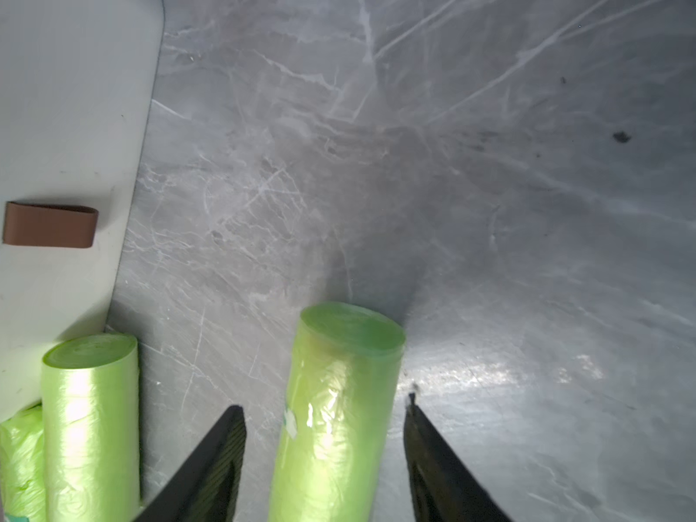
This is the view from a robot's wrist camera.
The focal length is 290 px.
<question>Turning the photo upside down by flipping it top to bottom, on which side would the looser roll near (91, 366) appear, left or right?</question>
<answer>Left.</answer>
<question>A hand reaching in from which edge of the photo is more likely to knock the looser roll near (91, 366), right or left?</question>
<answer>Left.</answer>
